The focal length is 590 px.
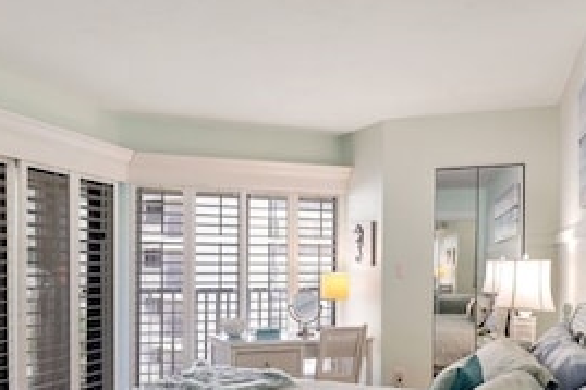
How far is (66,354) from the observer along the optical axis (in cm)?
369

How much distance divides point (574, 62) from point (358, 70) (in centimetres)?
116

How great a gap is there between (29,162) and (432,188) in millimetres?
2974

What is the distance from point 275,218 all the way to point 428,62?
2.04m

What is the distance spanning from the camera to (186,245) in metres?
4.66

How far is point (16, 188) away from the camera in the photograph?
3320 millimetres

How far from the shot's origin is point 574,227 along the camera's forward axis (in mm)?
3358

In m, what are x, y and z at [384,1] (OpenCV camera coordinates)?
(0.36, -0.81, 2.71)

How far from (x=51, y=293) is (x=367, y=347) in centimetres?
249

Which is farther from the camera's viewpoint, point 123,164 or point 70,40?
point 123,164

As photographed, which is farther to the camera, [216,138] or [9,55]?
[216,138]

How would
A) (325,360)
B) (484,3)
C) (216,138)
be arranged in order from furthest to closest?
(216,138), (325,360), (484,3)

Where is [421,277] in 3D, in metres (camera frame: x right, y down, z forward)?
(0.97, 0.68, 4.71)

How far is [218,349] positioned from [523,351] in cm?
261

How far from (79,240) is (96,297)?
479 mm

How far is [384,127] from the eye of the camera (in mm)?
4876

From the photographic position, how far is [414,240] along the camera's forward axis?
15.6 ft

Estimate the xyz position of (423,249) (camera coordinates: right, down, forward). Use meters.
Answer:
(0.98, 0.46, 4.73)

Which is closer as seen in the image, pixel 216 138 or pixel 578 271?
pixel 578 271

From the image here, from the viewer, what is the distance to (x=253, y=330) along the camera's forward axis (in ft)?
15.6

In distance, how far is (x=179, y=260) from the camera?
463cm

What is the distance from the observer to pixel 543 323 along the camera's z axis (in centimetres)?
436

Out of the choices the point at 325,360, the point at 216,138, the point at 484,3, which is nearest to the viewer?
the point at 484,3
